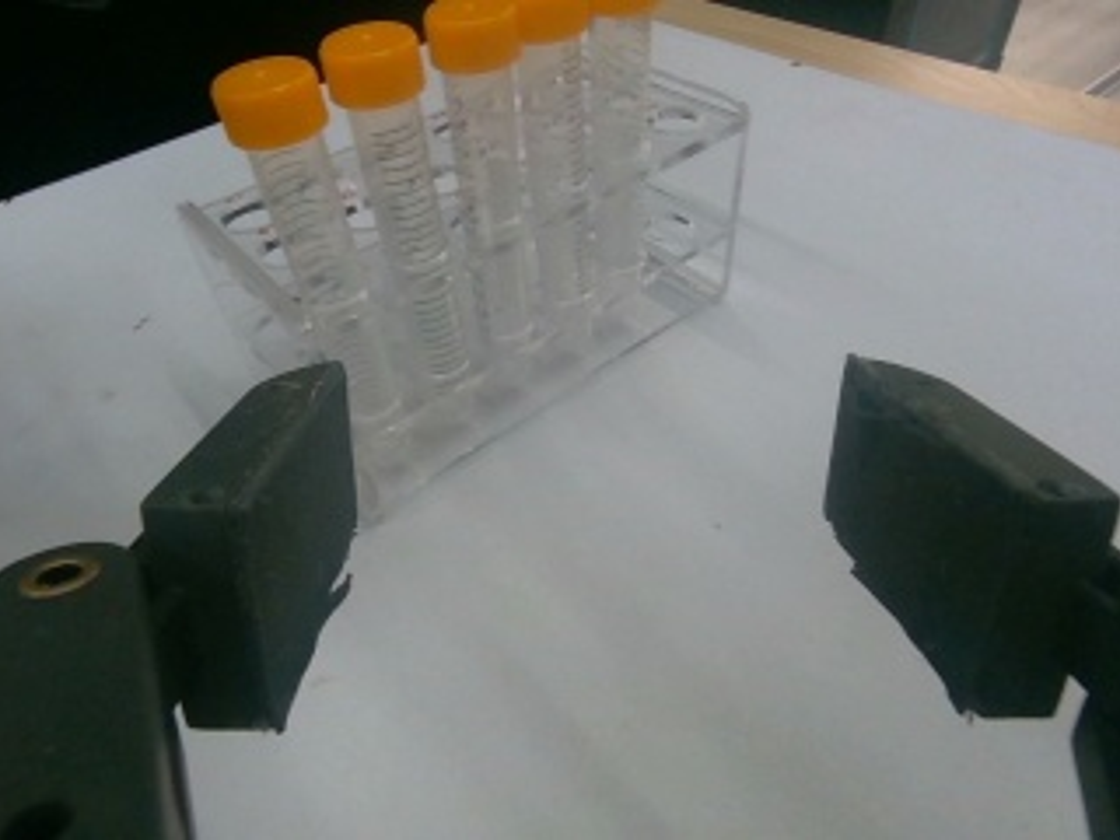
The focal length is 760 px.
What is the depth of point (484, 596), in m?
0.202
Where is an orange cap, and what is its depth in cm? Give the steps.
Location: (264, 92)
Endpoints: (220, 116), (318, 89)
Apparent span = √((318 - 220)² + (116 - 89)²) = 102 px
Actual span ≈ 1.9 cm
Distance = focal length · actual span / apparent span = 760 · 1.9 / 102 = 14.2 cm
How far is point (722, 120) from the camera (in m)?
0.230
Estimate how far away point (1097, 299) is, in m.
0.268
